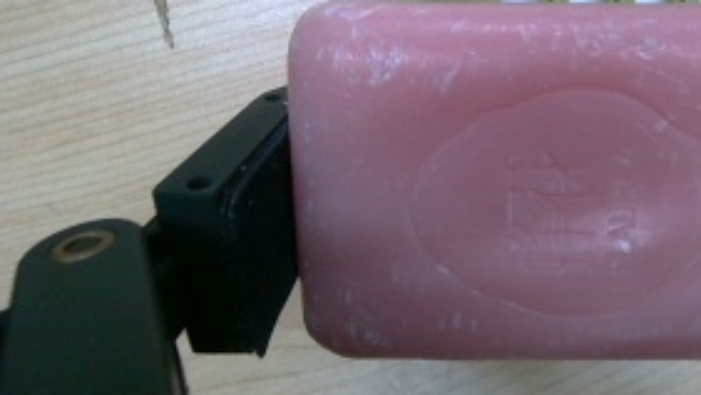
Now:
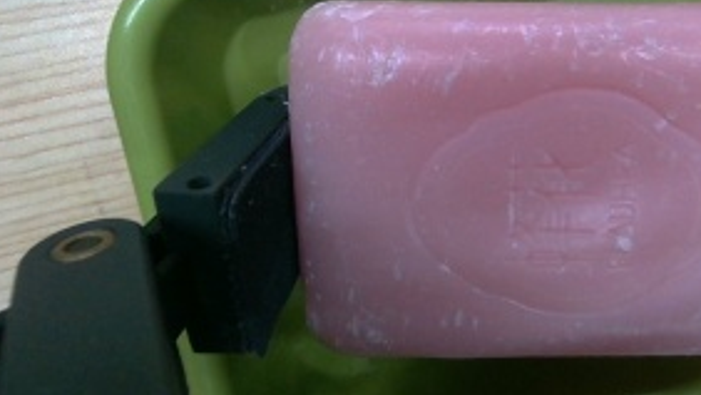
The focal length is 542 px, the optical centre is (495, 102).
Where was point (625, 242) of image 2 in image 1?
moved
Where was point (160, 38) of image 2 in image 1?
out of view
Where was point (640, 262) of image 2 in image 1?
moved
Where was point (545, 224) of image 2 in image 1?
moved
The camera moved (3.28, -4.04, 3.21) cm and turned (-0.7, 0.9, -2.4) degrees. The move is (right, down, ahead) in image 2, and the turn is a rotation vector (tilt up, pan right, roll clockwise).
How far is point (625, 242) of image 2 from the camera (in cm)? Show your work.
Match in image 1: it moved, so can't triangulate
Depth by eye ~ 7.5 cm
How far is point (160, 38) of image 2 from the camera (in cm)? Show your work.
Match in image 1: out of view, so can't triangulate
Depth by eye ~ 8.2 cm
